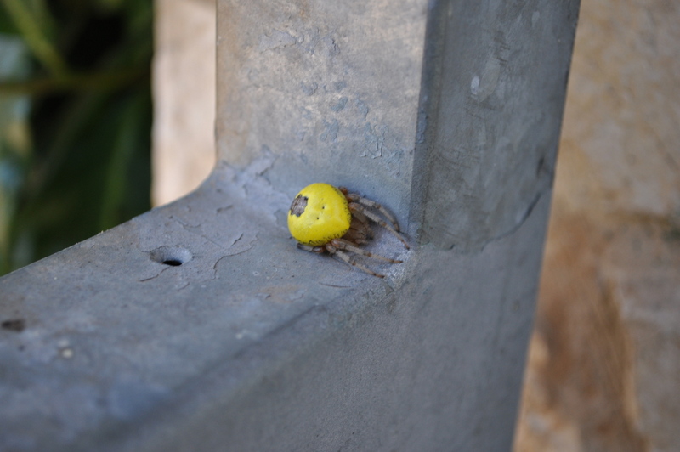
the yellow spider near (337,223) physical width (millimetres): 12
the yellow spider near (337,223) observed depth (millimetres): 192
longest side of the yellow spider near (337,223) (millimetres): 24
